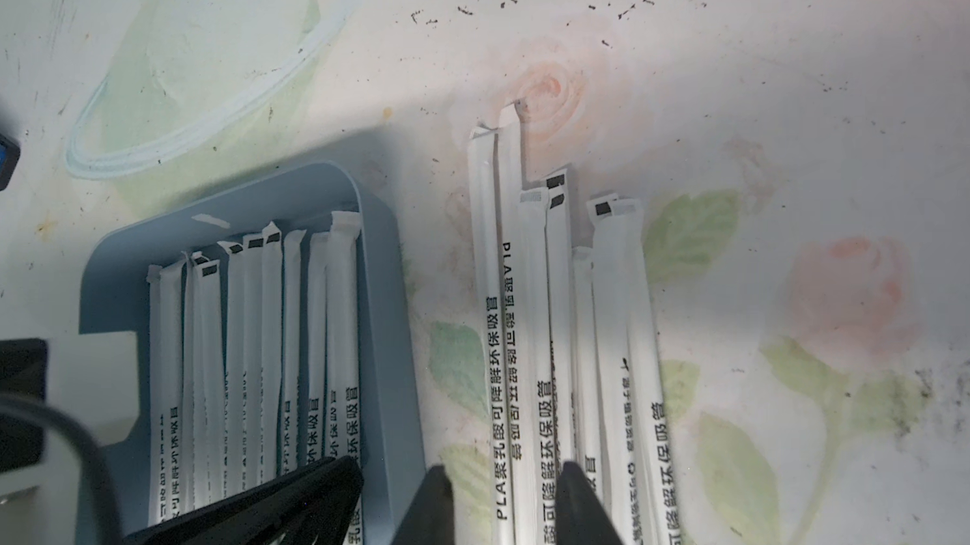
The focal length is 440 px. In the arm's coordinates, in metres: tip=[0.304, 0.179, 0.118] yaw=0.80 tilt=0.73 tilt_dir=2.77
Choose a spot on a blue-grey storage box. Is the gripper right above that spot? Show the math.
Blue-grey storage box: at (293, 198)
Going straight down, the gripper lands at: (569, 398)
Gap right in the image: about -0.142 m
Gap up in the image: about 0.090 m
Image right, in the arm's axes = (cos(yaw), sin(yaw)) = (cos(0.80), sin(0.80)) = (0.697, 0.717)
Image up, in the arm's axes = (-sin(yaw), cos(yaw)) = (-0.717, 0.697)
Move = gap right * image right + gap up * image up = -0.142 * (0.697, 0.717) + 0.090 * (-0.717, 0.697) = (-0.164, -0.039) m
Goal = tip + move = (0.304, 0.179) + (-0.164, -0.039) = (0.140, 0.140) m
Distance to move = sqrt((-0.164)^2 + (-0.039)^2) = 0.169 m
Lined up (within 0.02 m)? 0.169 >= 0.02, so no
